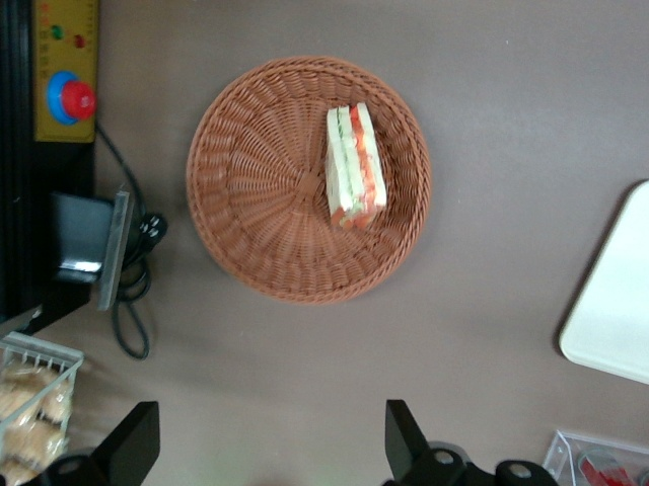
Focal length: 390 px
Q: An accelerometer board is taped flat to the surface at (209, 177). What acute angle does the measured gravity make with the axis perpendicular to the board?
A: 59°
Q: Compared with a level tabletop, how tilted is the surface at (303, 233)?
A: 1°
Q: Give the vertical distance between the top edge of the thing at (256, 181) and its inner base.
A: 41 millimetres
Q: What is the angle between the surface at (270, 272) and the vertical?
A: 45°
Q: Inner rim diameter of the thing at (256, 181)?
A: 274 millimetres
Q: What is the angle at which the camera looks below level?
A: 77°
